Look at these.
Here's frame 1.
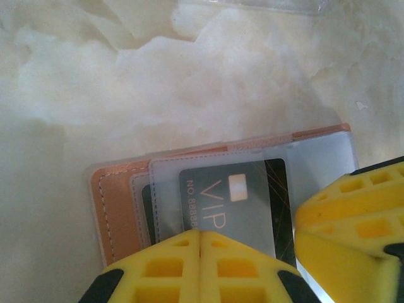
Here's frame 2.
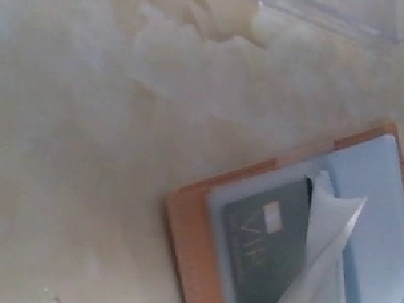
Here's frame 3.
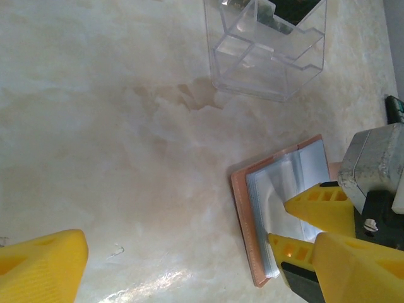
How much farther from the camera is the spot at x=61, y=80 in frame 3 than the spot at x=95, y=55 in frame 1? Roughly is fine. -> 5 cm.
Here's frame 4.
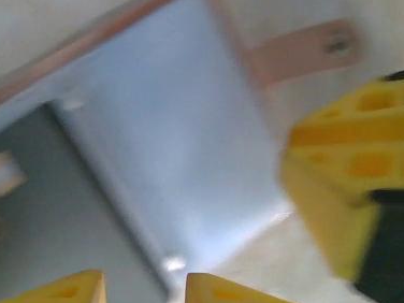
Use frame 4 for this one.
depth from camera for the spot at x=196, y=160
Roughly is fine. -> ~17 cm.
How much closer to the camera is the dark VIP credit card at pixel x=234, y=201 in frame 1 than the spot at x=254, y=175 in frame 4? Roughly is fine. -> 9 cm.
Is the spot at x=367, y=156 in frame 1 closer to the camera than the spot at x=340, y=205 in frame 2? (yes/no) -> Yes.
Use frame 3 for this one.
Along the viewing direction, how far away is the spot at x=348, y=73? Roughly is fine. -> ~40 cm.
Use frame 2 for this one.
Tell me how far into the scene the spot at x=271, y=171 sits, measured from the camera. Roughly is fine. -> ~21 cm.
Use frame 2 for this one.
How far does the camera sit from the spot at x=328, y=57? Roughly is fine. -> ~25 cm.
